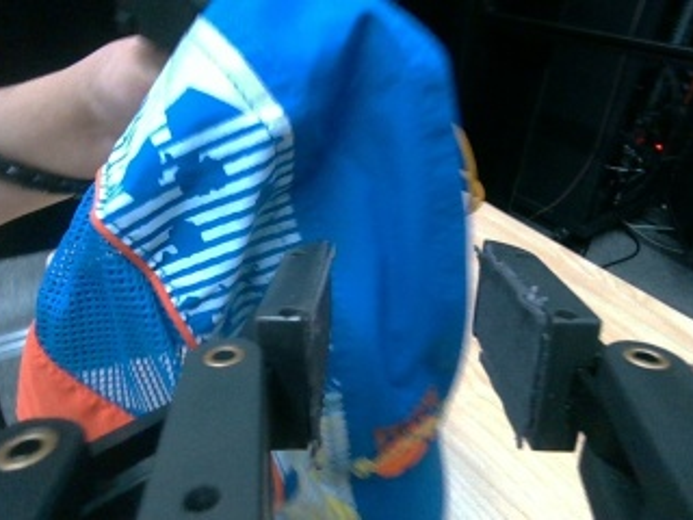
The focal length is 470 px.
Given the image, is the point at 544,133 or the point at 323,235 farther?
the point at 544,133

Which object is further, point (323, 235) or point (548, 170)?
point (548, 170)

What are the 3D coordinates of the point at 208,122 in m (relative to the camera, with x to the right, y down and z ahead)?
(-0.035, -0.035, 0.120)

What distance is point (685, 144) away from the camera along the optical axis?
1.796 meters

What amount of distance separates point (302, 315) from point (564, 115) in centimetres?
169.6

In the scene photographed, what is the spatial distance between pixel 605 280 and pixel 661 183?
1682 millimetres

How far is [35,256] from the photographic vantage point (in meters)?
1.588

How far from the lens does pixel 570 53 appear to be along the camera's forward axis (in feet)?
4.652

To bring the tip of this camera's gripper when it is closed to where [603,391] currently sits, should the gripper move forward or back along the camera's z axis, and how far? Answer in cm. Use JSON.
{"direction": "back", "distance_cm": 4.7}

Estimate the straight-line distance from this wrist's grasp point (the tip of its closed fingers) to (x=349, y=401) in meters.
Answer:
0.048

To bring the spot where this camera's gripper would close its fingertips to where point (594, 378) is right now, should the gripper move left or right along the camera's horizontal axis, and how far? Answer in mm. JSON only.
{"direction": "right", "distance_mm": 26}

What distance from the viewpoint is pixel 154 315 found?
13.5 centimetres

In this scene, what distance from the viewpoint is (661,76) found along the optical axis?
68.57 inches

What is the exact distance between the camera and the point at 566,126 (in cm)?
154.0

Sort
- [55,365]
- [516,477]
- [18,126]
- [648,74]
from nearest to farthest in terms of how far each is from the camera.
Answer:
[55,365] → [18,126] → [516,477] → [648,74]

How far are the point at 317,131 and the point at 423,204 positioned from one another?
3.7 cm

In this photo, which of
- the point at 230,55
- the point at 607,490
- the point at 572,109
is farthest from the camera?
the point at 572,109

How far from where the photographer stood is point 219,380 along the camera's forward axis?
2.46 inches

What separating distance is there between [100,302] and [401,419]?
9.5 cm

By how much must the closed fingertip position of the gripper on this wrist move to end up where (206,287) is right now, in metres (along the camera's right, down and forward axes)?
(-0.050, 0.001, 0.018)

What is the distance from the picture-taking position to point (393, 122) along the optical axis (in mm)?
132

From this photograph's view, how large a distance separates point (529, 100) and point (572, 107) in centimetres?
17.5

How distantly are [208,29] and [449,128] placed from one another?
0.226 ft

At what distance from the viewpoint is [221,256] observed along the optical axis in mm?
129

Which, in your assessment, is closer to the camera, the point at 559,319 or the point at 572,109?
the point at 559,319

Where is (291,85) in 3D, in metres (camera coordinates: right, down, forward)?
(-0.014, -0.045, 0.120)

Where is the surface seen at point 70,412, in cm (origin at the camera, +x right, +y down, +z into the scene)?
(-8.3, 4.6, 14.4)
